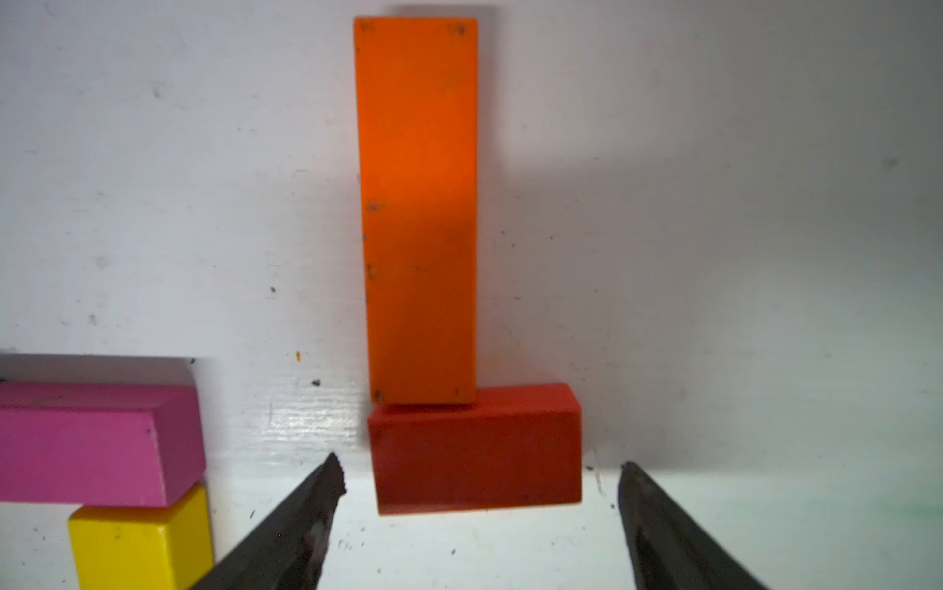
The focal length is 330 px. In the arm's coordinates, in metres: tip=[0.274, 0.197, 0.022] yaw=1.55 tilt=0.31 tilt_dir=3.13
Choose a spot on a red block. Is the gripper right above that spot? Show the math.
Red block: at (474, 450)
Where the gripper would land: (472, 481)
Error right in the picture ≈ 0.001 m
Error up in the picture ≈ 0.010 m
Picture right, in the arm's axes = (cos(yaw), sin(yaw)) = (cos(1.55), sin(1.55)) = (0.021, 1.000)
Picture up, in the arm's axes = (-sin(yaw), cos(yaw)) = (-1.000, 0.021)
Move = error right · picture right + error up · picture up = 0.001 · (0.021, 1.000) + 0.010 · (-1.000, 0.021) = (-0.010, 0.001) m
Target = tip + move = (0.274, 0.197) + (-0.010, 0.001) = (0.264, 0.198) m
Distance to move = √((-0.010)² + 0.001²) = 0.010 m
Lined up (within 0.02 m)? 0.010 < 0.02, so yes
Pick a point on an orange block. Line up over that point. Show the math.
Orange block: at (418, 203)
Where the gripper would land: (472, 481)
Error right in the picture ≈ -0.014 m
Error up in the picture ≈ 0.073 m
Picture right, in the arm's axes = (cos(yaw), sin(yaw)) = (cos(1.55), sin(1.55)) = (0.021, 1.000)
Picture up, in the arm's axes = (-sin(yaw), cos(yaw)) = (-1.000, 0.021)
Move = error right · picture right + error up · picture up = -0.014 · (0.021, 1.000) + 0.073 · (-1.000, 0.021) = (-0.073, -0.012) m
Target = tip + move = (0.274, 0.197) + (-0.073, -0.012) = (0.201, 0.185) m
Distance to move = √((-0.073)² + (-0.012)²) = 0.074 m
Lined up already (within 0.02 m)? 0.074 ≥ 0.02, so no
